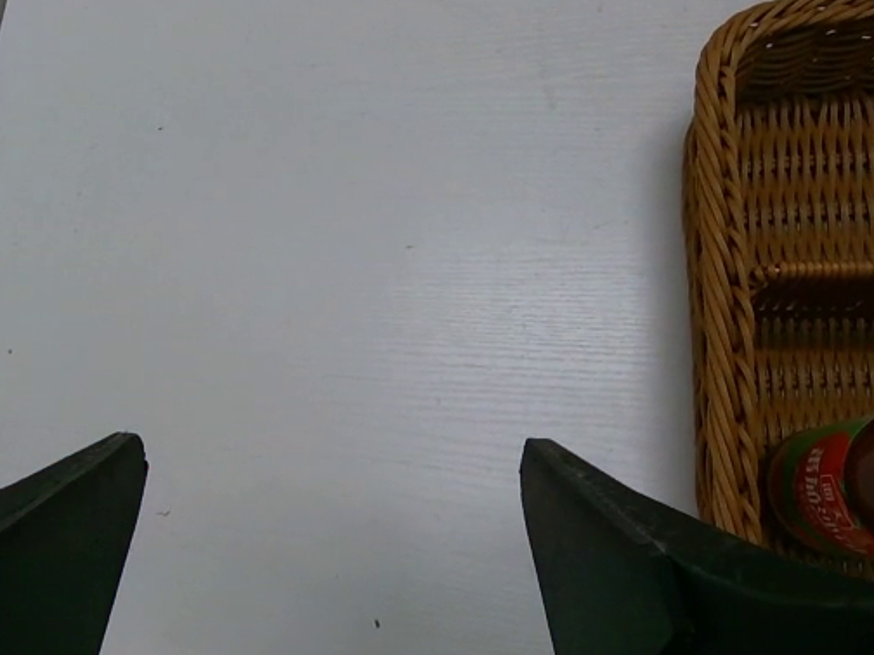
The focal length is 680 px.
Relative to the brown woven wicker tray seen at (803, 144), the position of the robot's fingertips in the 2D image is lower.
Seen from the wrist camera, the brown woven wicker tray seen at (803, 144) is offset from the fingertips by 22 cm to the right.
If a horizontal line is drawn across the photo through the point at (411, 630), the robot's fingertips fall above it.
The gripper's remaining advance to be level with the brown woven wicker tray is 21 cm.
